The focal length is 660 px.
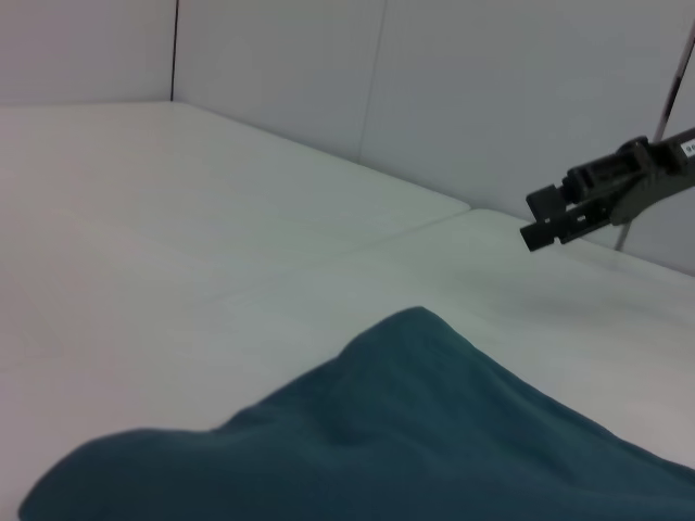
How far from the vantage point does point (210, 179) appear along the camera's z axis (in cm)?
77.4

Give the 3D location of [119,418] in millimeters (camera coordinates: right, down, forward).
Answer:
(-117, 82, 355)

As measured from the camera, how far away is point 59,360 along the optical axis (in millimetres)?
393

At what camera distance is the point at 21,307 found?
441 millimetres

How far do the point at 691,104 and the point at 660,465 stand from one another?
1.492 feet

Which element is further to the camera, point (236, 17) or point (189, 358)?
point (236, 17)

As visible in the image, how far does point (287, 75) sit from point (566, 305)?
1.932 ft

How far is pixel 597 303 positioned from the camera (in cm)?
62.3

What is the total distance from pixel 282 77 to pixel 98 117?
274mm

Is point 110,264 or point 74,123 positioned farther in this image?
point 74,123

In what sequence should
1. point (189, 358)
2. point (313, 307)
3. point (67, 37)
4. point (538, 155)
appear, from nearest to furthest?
point (189, 358) < point (313, 307) < point (538, 155) < point (67, 37)

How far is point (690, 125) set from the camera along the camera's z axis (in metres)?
0.70

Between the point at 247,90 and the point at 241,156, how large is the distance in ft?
0.71

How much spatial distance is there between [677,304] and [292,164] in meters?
0.49

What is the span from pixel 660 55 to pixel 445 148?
0.901 ft

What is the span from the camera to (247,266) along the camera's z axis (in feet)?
1.85

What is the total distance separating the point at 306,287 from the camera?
0.55 m

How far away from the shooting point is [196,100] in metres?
1.12

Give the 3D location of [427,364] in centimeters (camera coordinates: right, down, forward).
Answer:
(5.7, 6.5, 43.6)

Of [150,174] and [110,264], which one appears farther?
[150,174]

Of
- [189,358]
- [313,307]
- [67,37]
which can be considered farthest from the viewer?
[67,37]

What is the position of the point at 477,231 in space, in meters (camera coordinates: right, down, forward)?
(0.158, -0.039, 0.766)

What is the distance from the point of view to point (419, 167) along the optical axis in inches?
35.90
